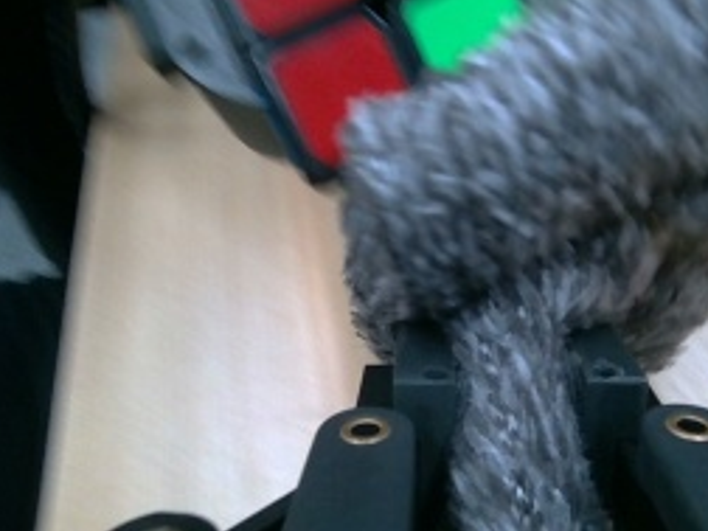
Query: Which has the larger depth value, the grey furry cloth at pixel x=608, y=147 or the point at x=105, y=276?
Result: point at x=105, y=276
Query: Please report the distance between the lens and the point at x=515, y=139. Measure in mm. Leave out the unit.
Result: 73
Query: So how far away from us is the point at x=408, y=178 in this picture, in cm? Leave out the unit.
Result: 7.7
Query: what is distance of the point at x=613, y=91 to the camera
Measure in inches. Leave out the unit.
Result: 2.8
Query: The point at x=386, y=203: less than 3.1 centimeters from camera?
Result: No.
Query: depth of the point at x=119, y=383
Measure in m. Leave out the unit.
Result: 0.213
